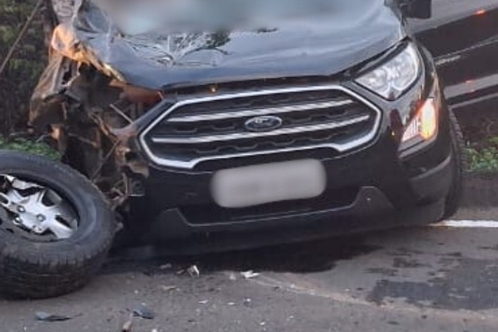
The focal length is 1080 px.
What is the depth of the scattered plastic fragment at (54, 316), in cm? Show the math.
Endpoints: (35, 316), (70, 319)
Real size ≈ 15.0 cm
Size in the image = √((70 - 35)² + (319 - 316)²) = 35 px
Distance from the camera = focal length · real size / size in the image = 1080 · 15.0 / 35 = 462.9 cm
